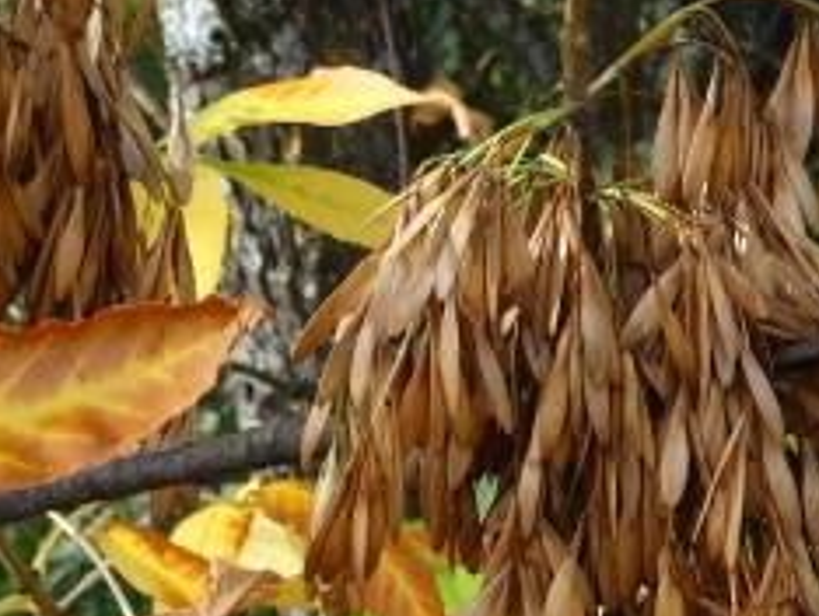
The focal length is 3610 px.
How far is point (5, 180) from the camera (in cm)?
86.0
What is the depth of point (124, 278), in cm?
88.5
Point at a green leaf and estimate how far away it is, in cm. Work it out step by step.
Position in the image: (316, 197)
Opposite edges: (204, 159), (393, 222)
Span in the image = √((393 - 204)² + (222 - 159)²) = 199 px
Actual span ≈ 5.5 cm
Depth = focal length × actual span / span in the image = 3610 × 5.5 / 199 = 99.8 cm
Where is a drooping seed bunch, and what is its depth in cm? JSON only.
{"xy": [722, 568], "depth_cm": 77.1}
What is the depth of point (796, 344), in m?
0.78
